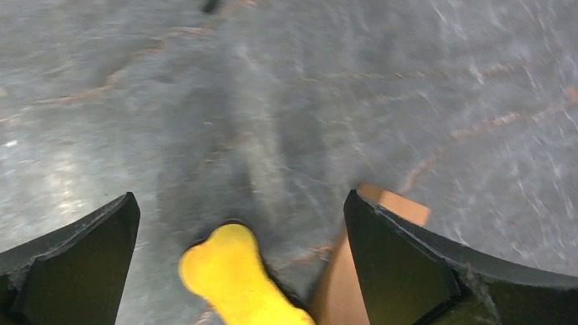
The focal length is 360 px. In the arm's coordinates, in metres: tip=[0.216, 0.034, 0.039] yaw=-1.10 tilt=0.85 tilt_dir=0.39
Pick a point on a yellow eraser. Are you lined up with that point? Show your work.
Yellow eraser: at (224, 275)
Going straight down, the gripper lands at: (236, 192)
Offset right in the picture ≈ -0.007 m
Offset up in the picture ≈ -0.035 m
Picture right, in the arm's axes = (cos(yaw), sin(yaw)) = (cos(-1.10), sin(-1.10)) = (0.454, -0.891)
Picture up, in the arm's axes = (-sin(yaw), cos(yaw)) = (0.891, 0.454)
Move = offset right · picture right + offset up · picture up = -0.007 · (0.454, -0.891) + (-0.035) · (0.891, 0.454) = (-0.034, -0.010) m
Goal = tip + move = (0.216, 0.034) + (-0.034, -0.010) = (0.182, 0.024) m
Length of the move = √((-0.034)² + (-0.010)²) = 0.035 m
Lined up (within 0.02 m)? 0.035 ≥ 0.02, so no
